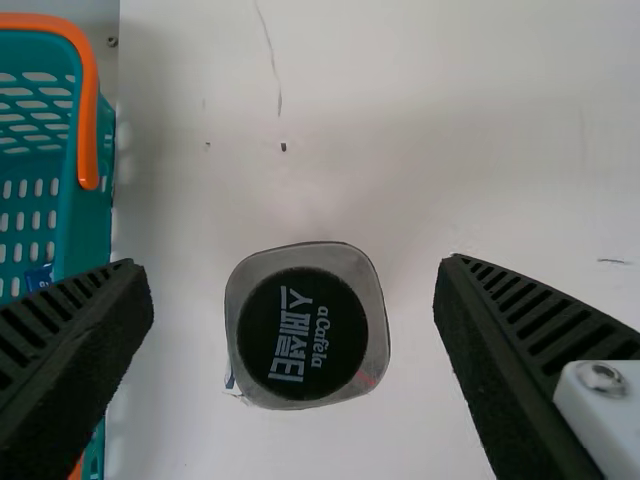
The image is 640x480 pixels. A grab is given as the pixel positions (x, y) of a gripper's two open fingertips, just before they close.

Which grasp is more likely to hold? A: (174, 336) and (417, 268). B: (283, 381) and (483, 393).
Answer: A

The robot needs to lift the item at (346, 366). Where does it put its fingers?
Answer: [[208, 349], [395, 307]]

